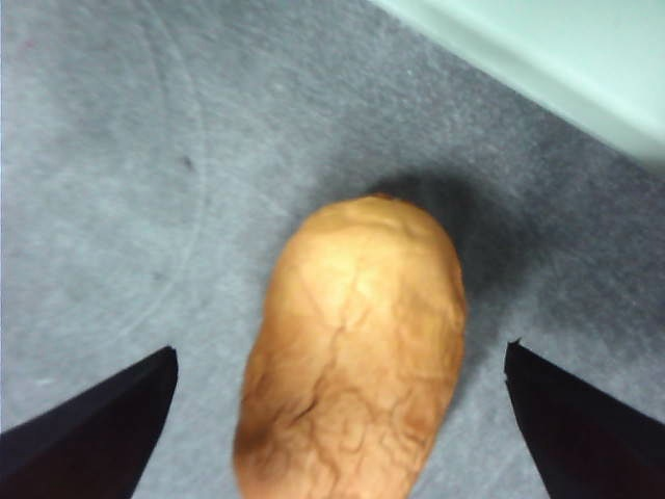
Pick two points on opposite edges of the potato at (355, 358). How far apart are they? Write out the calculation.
Actual size ≈ 4.8 cm
Edge pixels: (260, 332), (454, 386)
Size in the image = √((454 − 260)² + (386 − 332)²) = 201 px
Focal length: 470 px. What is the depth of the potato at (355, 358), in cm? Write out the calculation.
Depth = focal length × actual size / size in the image = 470 × 4.8 / 201 = 11.2 cm
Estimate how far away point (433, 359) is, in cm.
10.5
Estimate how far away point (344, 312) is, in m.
0.10
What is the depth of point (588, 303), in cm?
13.8
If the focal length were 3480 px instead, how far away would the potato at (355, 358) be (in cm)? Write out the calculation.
Depth = focal length × actual size / size in the image = 3480 × 4.8 / 201 = 83.1 cm
